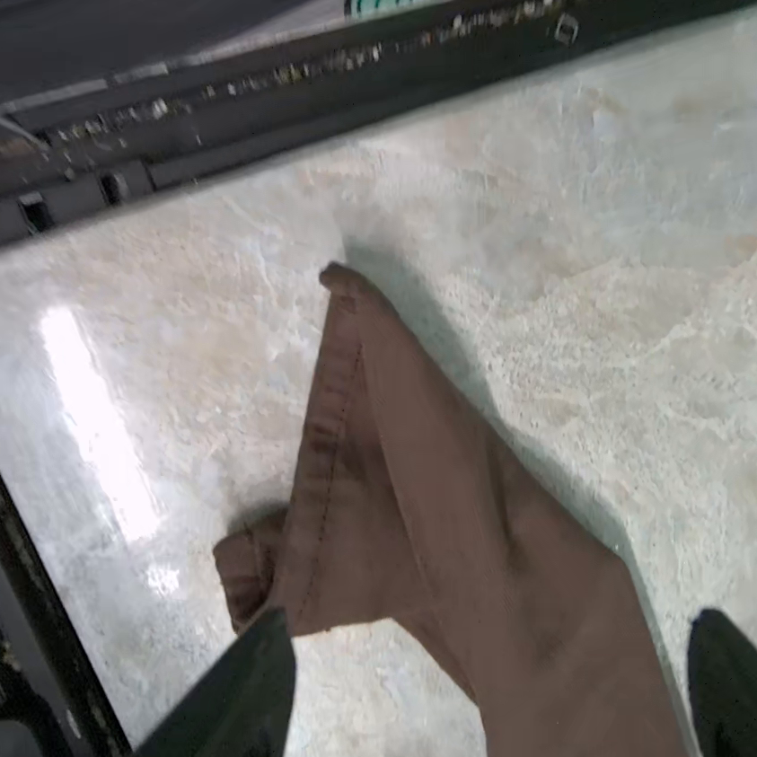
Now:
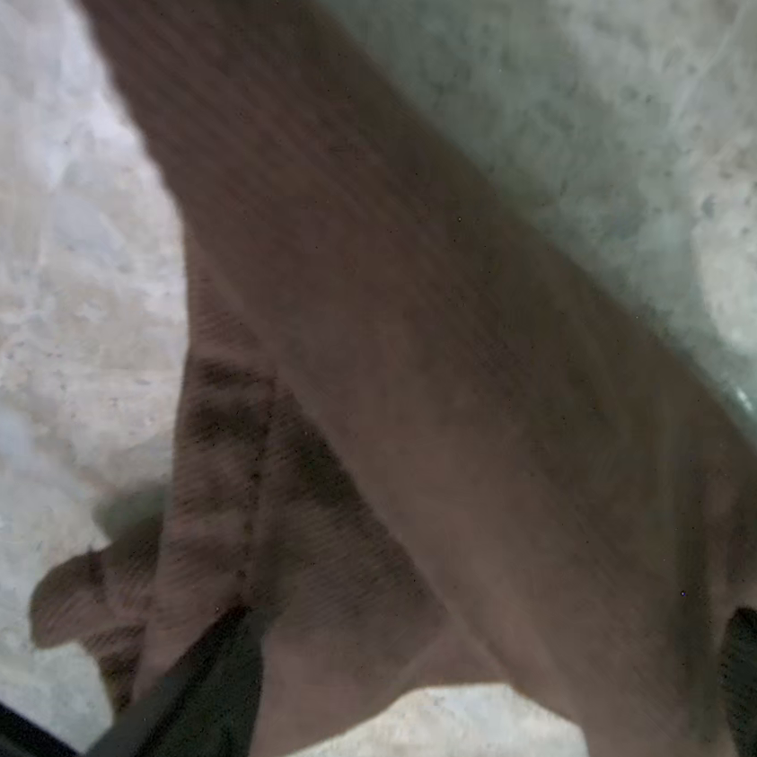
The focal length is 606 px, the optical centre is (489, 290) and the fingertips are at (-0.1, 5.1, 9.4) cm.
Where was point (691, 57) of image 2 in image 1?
[478, 319]
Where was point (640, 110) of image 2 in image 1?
[465, 335]
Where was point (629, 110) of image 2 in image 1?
[461, 334]
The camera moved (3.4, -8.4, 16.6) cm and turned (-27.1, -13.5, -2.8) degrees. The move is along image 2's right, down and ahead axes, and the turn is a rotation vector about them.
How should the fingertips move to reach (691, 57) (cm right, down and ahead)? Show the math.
Match in image 1: (478, 319)
Lens distortion: small
Corrected for the turn = (478, 319) rotated by (27.1, 13.5, 2.8) degrees = (638, 14)
Disparity in x = 638 - 691 = -53 px
Pixels from centre = 638 - 489 = 149 px
Depth = (focal length · move right - pixels from centre · move ahead) / disparity = (606 · 3.4 - 149 · 16.6) / (-53) = (2060.4 - 2473.4) / (-53) = -413 / (-53) = 7.8 cm
Right of the camera ≈ 2.6 cm
Down from the camera ≈ -2.8 cm
Offset = (right, down, depth) - fingertips = (2.6, -2.8, 7.8) - (-0.1, 5.1, 9.4) = (2.7, -7.9, -1.6) cm
Is that point where the fingertips would close? no
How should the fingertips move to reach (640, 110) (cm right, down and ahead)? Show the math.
Match in image 1: (465, 335)
Lens distortion: small, but non-square pixels can throw off triangulation
Depth ≈ 8.6 cm
Right of the camera ≈ 2.1 cm
Down from the camera ≈ -2.4 cm
Offset = (right, down, depth) - fingertips = (2.1, -2.4, 8.6) - (-0.1, 5.1, 9.4) = (2.2, -7.5, -0.8) cm
Is that point where the fingertips would close? no
